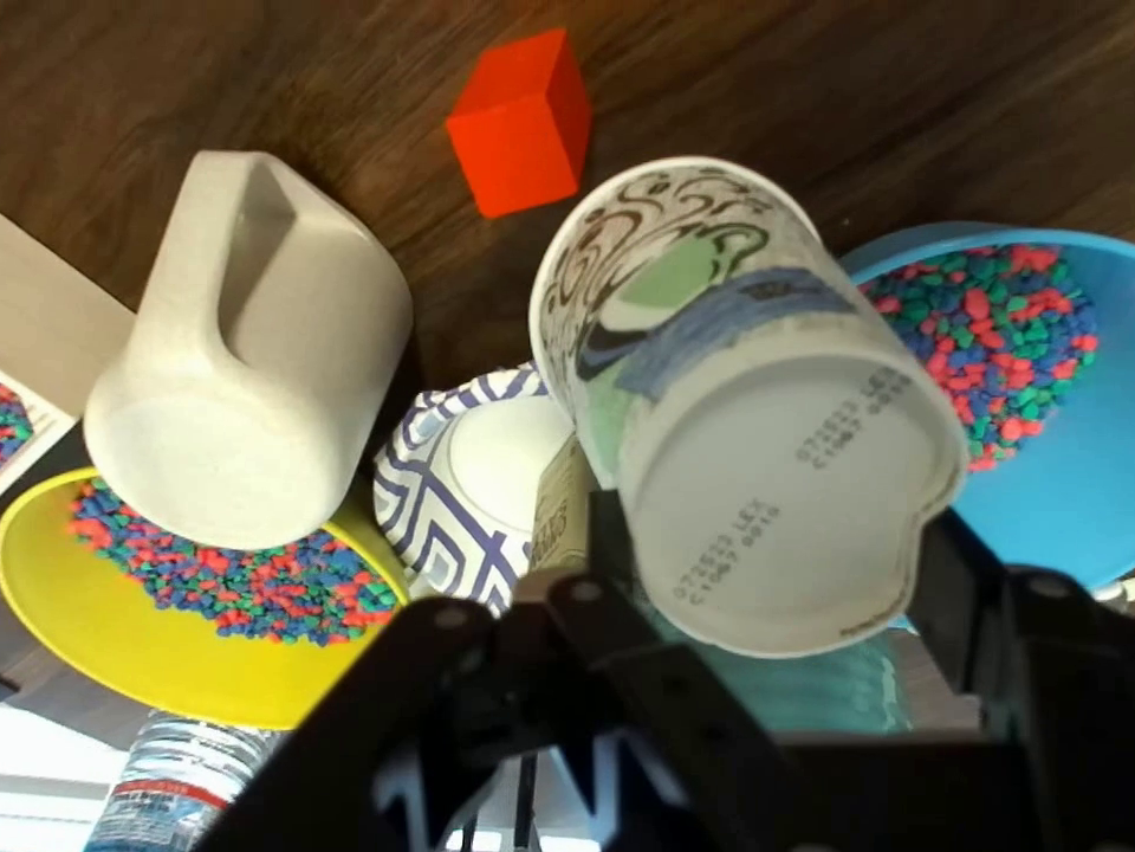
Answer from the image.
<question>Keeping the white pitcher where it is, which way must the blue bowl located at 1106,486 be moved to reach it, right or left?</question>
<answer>left</answer>
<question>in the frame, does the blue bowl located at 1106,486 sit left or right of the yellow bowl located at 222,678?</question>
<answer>right</answer>
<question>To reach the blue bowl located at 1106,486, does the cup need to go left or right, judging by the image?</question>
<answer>right</answer>
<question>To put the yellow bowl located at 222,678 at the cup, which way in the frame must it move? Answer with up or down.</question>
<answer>up</answer>
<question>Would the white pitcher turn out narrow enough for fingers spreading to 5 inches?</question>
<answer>yes</answer>
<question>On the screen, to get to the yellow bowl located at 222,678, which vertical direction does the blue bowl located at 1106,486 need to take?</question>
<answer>down</answer>
